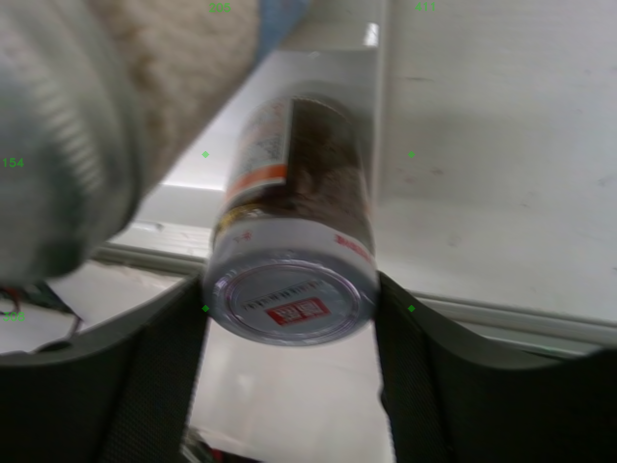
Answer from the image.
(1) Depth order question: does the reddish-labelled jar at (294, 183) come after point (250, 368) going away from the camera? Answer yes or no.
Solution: no
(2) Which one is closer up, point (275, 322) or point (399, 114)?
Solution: point (275, 322)
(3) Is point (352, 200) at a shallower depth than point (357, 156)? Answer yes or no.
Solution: yes
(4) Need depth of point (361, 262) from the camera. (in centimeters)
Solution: 11.8
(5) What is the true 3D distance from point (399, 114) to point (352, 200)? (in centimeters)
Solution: 7.3
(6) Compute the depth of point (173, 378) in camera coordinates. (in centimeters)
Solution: 10.4
